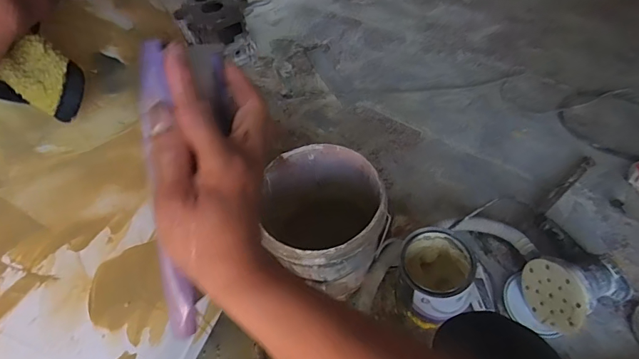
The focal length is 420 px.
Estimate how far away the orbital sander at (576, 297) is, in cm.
87.4
